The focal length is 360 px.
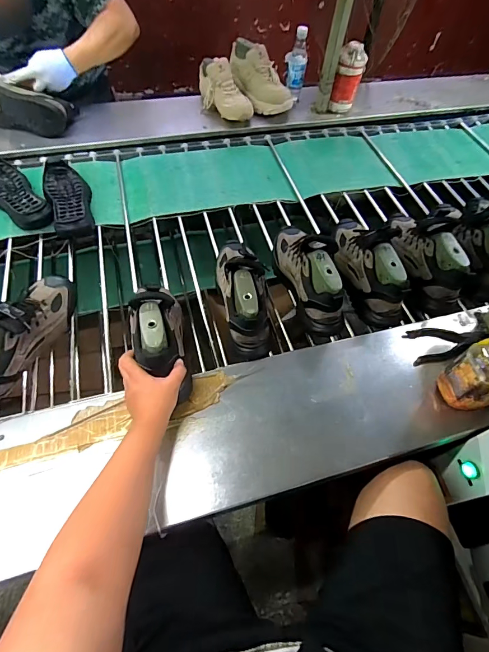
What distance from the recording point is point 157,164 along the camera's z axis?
116.4cm

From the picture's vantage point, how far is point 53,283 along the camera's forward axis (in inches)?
30.30

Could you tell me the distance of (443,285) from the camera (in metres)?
0.796

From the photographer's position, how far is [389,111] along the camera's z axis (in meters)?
1.433

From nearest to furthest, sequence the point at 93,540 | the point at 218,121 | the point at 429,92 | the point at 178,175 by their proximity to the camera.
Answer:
the point at 93,540, the point at 178,175, the point at 218,121, the point at 429,92

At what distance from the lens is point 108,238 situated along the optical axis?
1431 mm

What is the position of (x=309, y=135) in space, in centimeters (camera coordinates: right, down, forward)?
(24.0, -70.2, 131.8)

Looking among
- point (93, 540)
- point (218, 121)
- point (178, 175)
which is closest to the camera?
point (93, 540)

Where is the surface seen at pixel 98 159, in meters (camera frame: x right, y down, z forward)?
(-0.473, -0.538, 1.162)

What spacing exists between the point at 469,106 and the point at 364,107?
1.695 ft

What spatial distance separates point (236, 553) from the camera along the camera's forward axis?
1254 mm

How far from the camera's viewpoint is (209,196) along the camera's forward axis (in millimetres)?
1048

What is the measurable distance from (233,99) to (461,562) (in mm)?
1423

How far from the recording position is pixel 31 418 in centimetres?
63.3

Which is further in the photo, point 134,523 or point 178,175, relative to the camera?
point 178,175

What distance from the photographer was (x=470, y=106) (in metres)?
1.548

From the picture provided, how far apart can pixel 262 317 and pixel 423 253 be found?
435 mm

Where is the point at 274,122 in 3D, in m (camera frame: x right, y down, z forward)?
(0.109, -0.745, 1.308)

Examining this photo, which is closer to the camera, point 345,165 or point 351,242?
point 351,242

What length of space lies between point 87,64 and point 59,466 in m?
1.281

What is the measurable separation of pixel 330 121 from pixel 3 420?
4.664 ft

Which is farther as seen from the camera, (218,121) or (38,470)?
(218,121)

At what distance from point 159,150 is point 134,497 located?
1.124 meters
